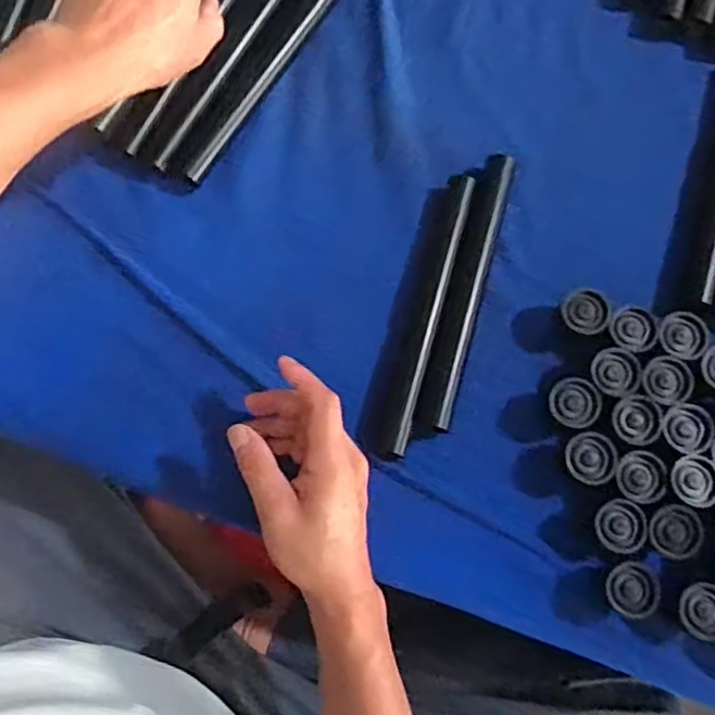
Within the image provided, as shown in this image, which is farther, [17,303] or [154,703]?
[17,303]

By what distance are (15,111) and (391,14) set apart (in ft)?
1.074

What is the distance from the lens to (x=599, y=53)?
57.3 cm

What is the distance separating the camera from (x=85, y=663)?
1.370 ft

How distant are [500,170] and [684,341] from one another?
0.188 m

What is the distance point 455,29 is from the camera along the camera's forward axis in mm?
584

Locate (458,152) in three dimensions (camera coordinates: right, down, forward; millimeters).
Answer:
(81, -166, 561)

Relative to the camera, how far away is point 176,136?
1.777ft

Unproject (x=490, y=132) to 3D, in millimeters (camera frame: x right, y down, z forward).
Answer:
(109, -184, 566)

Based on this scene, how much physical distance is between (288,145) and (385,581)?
0.355 metres

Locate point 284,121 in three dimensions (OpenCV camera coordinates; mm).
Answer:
(-59, -189, 555)

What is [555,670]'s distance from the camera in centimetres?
58.6

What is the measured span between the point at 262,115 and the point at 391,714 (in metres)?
0.444

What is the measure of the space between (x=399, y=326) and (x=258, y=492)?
173 mm

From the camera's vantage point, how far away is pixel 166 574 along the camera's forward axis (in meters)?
0.580

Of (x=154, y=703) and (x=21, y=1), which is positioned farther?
(x=21, y=1)

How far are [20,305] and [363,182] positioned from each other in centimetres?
28.0

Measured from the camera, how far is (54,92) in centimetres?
40.6

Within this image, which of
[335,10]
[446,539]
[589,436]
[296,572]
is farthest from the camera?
[335,10]

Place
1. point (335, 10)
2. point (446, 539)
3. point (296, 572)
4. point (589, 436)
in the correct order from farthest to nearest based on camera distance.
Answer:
1. point (335, 10)
2. point (446, 539)
3. point (589, 436)
4. point (296, 572)

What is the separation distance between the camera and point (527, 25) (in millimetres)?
587

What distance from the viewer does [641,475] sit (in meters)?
0.469

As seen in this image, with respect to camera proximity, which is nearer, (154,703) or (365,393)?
(154,703)
